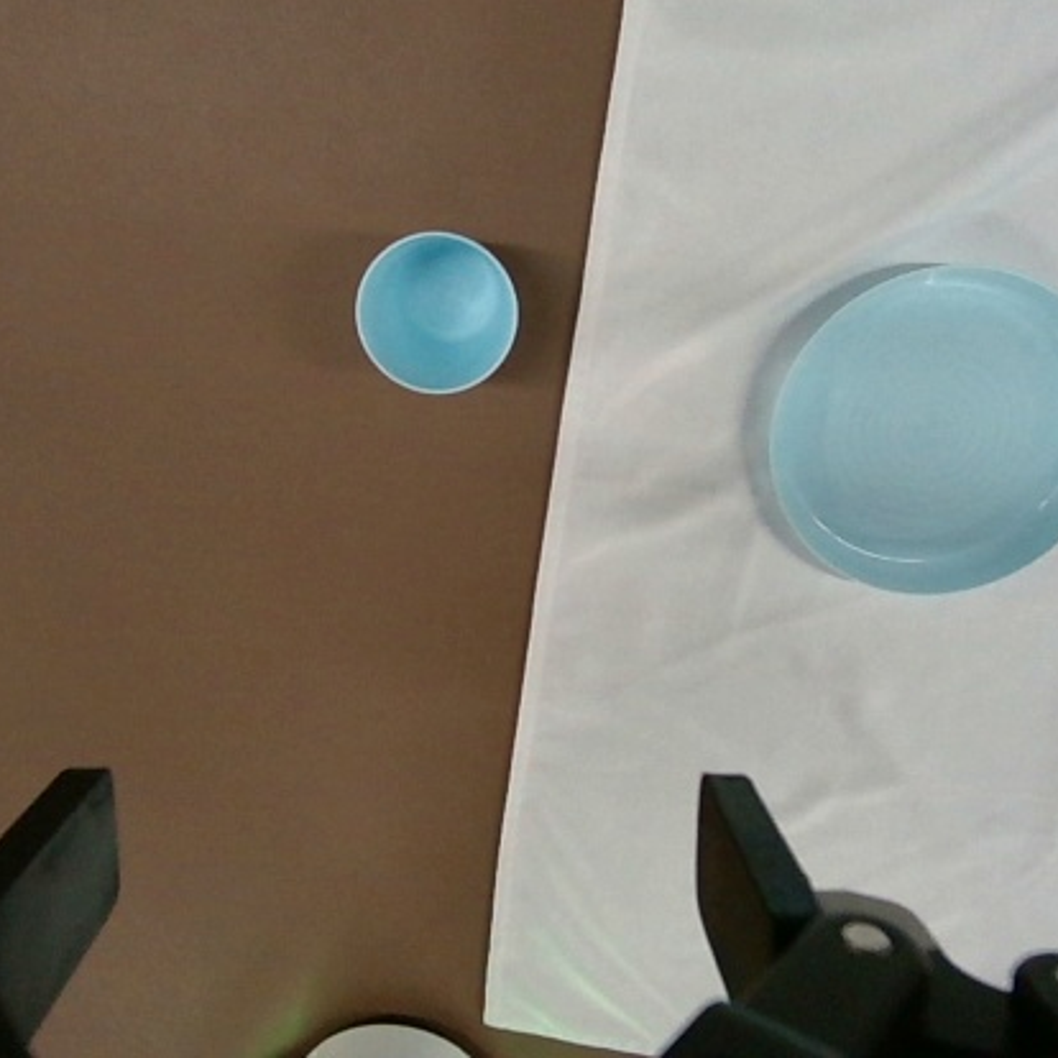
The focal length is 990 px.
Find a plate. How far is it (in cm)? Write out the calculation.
Location: (946, 412)
Edges: (943, 267), (943, 591)
Apparent size = 591 - 267 = 324 px
Real size ≈ 18.4 cm
Depth = focal length × real size / apparent size = 990 × 18.4 / 324 = 56.2 cm
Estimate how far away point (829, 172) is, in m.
0.518
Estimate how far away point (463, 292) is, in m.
0.538
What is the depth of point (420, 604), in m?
0.601
